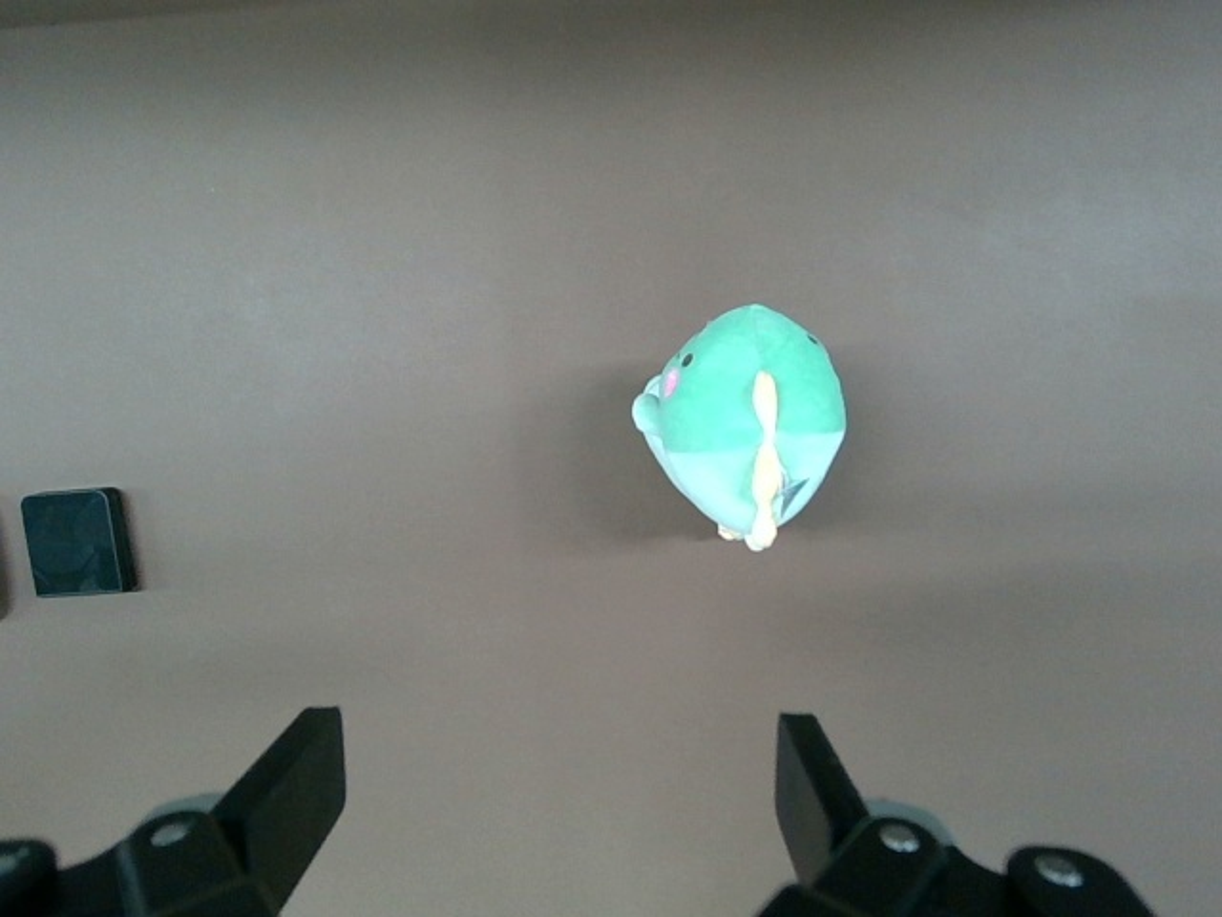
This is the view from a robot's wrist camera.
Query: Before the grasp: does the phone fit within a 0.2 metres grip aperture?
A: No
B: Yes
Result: B
